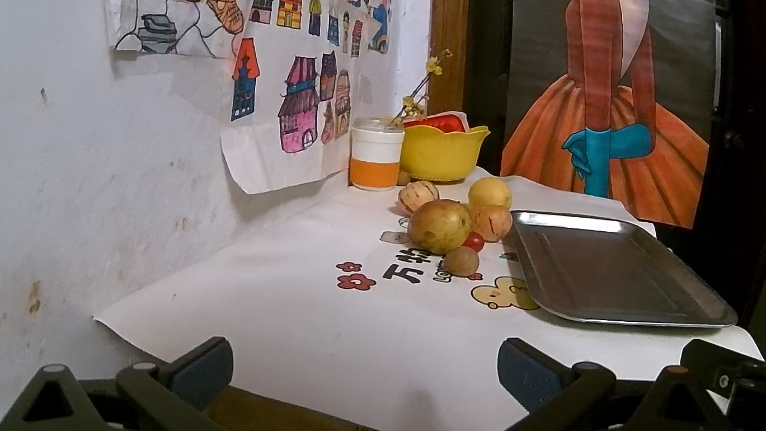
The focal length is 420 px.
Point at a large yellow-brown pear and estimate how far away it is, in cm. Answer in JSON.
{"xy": [438, 225], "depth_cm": 37.1}
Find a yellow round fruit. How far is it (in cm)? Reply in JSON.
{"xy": [489, 192], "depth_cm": 51.3}
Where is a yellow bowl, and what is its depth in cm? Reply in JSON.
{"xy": [443, 152], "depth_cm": 66.5}
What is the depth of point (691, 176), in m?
0.848
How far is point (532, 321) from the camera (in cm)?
27.9
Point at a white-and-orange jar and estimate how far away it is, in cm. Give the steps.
Location: (376, 155)
Endpoints: (350, 152), (401, 155)
Size in the image = sqrt((401 - 350)**2 + (155 - 152)**2) = 51 px
Real size ~ 7.8 cm
Distance from the camera = focal length * real size / size in the image = 420 * 7.8 / 51 = 64.2 cm
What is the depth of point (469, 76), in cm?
91.7
